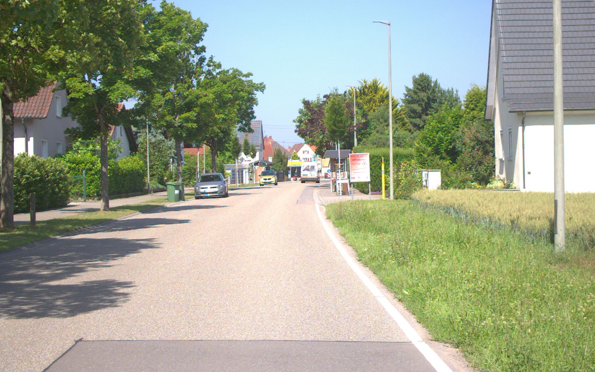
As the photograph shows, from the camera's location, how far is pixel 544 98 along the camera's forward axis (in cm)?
4778

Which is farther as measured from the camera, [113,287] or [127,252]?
[127,252]

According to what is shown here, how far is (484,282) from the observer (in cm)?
1217

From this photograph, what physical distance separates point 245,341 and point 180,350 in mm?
636

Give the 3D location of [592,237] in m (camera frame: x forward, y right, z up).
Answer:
(16.39, 4.51, -0.78)

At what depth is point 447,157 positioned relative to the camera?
5465cm

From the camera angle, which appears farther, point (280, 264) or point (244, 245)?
point (244, 245)

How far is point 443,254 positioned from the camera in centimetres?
1637

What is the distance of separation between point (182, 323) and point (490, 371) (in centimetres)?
368

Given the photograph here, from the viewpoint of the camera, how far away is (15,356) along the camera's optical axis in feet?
29.0

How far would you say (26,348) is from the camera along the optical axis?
900cm

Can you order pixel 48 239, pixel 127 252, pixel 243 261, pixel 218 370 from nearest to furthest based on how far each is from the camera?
pixel 218 370, pixel 243 261, pixel 127 252, pixel 48 239

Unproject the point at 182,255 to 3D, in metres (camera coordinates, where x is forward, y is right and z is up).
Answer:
(18.64, -1.99, -1.19)

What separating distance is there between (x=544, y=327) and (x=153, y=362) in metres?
3.27

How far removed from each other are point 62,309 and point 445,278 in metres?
4.56

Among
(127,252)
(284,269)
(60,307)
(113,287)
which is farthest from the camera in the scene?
(127,252)

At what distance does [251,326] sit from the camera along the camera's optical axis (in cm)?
1030

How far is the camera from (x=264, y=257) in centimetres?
1818

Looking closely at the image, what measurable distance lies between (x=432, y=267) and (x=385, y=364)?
5600 mm

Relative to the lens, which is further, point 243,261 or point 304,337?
point 243,261

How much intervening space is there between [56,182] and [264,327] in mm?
36165

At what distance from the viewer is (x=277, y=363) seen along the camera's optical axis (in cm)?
848

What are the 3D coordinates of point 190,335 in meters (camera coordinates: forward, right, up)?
(9.80, -0.97, -1.35)
